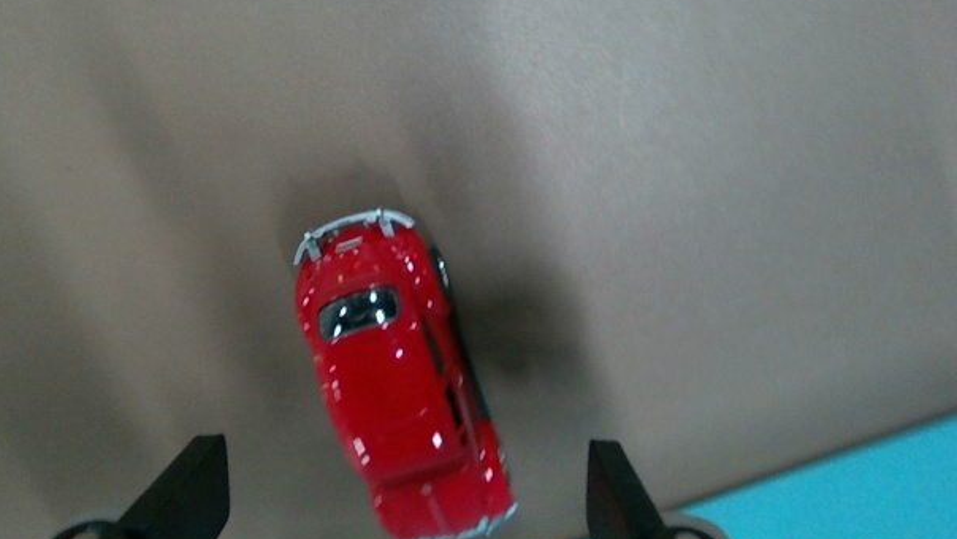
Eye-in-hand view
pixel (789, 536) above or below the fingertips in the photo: below
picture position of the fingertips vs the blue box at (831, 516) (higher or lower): higher
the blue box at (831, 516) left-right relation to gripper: right
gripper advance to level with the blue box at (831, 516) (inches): 1.5
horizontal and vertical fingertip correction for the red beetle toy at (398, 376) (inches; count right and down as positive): -0.2, -0.9
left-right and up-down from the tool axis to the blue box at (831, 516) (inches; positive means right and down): 5.5, 1.7
